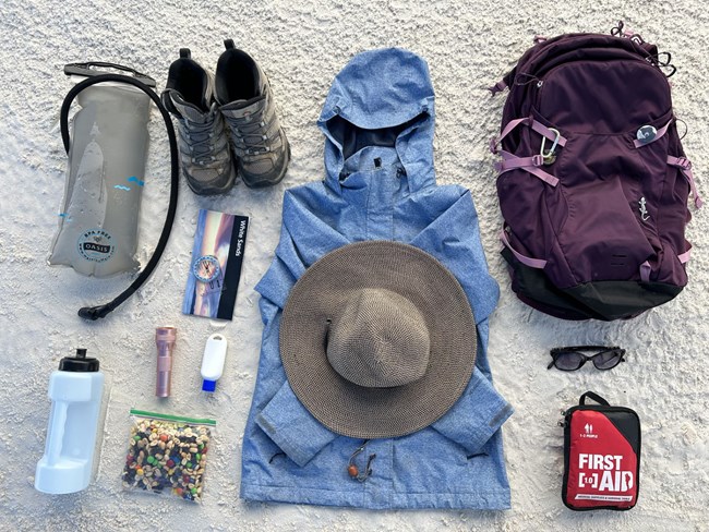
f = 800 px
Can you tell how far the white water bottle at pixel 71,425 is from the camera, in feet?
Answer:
Roughly 5.0 ft.
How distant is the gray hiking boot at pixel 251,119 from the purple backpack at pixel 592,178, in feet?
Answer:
Roughly 2.1 ft.
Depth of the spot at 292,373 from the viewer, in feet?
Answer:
Roughly 5.0 ft.
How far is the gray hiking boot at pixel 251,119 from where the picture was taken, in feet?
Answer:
Roughly 4.7 ft.
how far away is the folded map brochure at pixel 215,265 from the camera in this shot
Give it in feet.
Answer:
Roughly 5.2 ft.
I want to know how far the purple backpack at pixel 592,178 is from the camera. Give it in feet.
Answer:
Roughly 4.9 ft.
